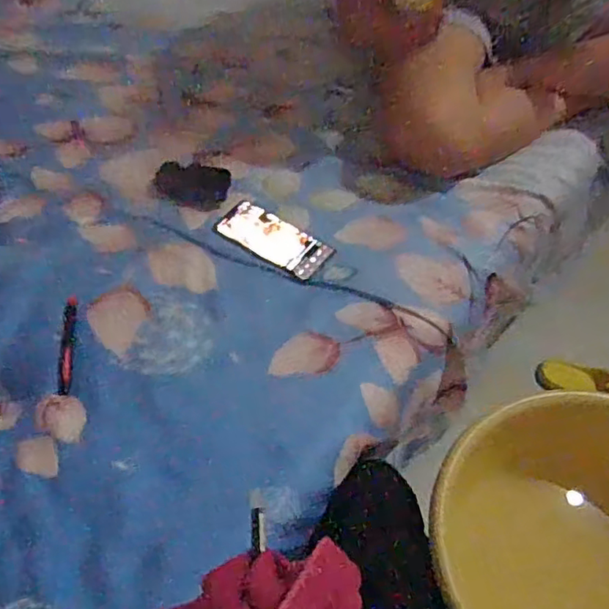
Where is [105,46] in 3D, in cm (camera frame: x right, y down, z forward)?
(-38.1, -48.8, 115.2)

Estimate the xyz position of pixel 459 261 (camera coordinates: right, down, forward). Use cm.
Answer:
(21.5, -5.7, 85.2)

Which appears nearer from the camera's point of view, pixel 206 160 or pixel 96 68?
pixel 206 160

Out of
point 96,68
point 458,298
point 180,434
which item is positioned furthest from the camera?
point 96,68

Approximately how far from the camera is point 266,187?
0.904 meters

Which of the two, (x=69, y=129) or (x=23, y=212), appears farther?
(x=69, y=129)

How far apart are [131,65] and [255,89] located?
25.6 cm

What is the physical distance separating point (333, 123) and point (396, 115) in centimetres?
9.9

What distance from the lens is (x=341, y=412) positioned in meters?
0.679

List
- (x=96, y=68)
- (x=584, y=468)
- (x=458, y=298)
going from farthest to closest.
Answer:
1. (x=96, y=68)
2. (x=458, y=298)
3. (x=584, y=468)

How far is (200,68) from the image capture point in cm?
108.4

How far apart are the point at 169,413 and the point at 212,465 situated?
3.12 inches

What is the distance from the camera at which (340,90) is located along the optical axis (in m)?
1.006

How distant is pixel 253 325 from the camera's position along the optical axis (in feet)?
2.411

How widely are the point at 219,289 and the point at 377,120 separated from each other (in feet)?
1.333

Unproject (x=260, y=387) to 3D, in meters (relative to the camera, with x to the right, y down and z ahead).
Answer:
(-0.052, 0.099, 0.689)

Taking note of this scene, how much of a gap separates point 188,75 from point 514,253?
0.634 meters

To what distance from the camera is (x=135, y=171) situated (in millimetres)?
913

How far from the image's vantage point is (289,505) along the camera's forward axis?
2.015 feet

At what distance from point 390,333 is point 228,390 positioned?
21.2 centimetres

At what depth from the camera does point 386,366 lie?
0.719 m

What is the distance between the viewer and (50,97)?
40.79 inches

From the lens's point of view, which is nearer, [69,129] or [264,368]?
[264,368]
